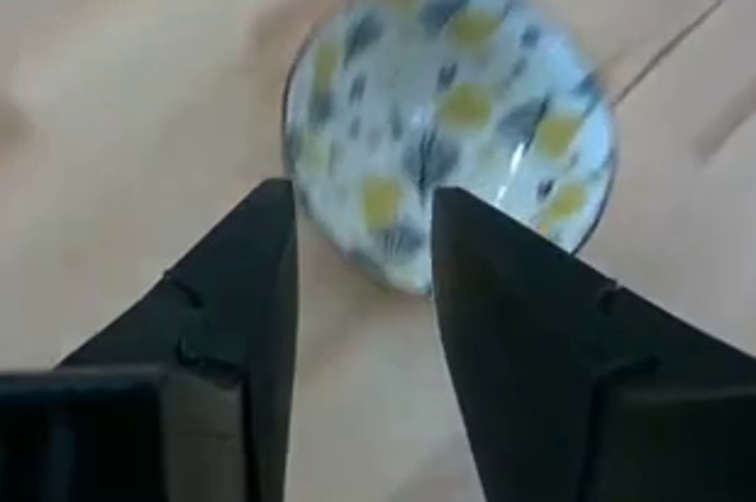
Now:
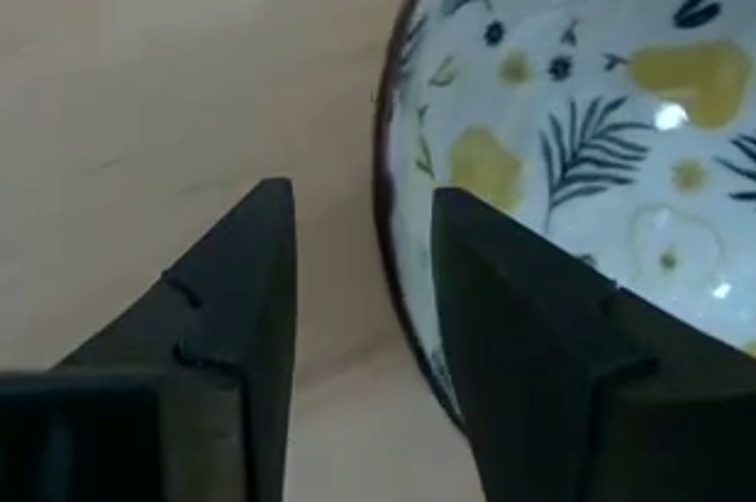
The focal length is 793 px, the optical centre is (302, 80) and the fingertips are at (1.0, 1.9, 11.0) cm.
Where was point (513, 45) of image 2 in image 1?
[367, 127]
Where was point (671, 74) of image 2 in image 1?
[453, 110]
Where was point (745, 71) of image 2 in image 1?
[485, 93]
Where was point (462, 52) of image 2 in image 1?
[342, 139]
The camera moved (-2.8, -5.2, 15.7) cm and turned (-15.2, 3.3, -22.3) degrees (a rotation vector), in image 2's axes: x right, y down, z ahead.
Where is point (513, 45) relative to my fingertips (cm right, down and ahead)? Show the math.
Match in image 1: (367, 127)
Lens distortion: small
With the camera's turn undone = (367, 127) rotated by (15.2, -3.3, 22.3) degrees = (341, -67)
Parallax in x = 341 - 513 = -172 px
Pixels from centre = 341 - 302 = 39 px
Depth = (focal length × move right - pixels from centre × move ahead) / parallax = (793 × (-2.8) - 39 × 15.7) / (-172) = (-2220.4 - 612.3) / (-172) = -2832.7 / (-172) = 16.5 cm
Right of the camera = (x - centre x) × depth / focal length = (513 - 302) × 16.5 / 793 = 4.4 cm
Down from the camera = (y - centre y) × depth / focal length = (45 - 80) × 16.5 / 793 = -0.7 cm
From the fingertips = (right, down, depth) - fingertips = (4.4, -0.7, 16.5) - (1.0, 1.9, 11.0) = (3.4, -2.6, 5.5) cm
Would the fingertips close on that exact spot? no
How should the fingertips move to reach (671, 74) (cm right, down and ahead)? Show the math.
Match in image 1: (453, 110)
Lens distortion: small
With the camera's turn undone = (453, 110) rotated by (15.2, -3.3, 22.3) degrees = (427, -50)
Parallax in x = 427 - 671 = -244 px
Pixels from centre = 427 - 302 = 125 px
Depth = (focal length × move right - pixels from centre × move ahead) / parallax = (793 × (-2.8) - 125 × 15.7) / (-244) = (-2220.4 - 1962.5) / (-244) = -4182.9 / (-244) = 17.1 cm
Right of the camera = (x - centre x) × depth / focal length = (671 - 302) × 17.1 / 793 = 8.0 cm
Down from the camera = (y - centre y) × depth / focal length = (74 - 80) × 17.1 / 793 = -0.1 cm
From the fingertips = (right, down, depth) - fingertips = (8.0, -0.1, 17.1) - (1.0, 1.9, 11.0) = (7.0, -2.0, 6.1) cm
Would the fingertips close on that exact spot? no
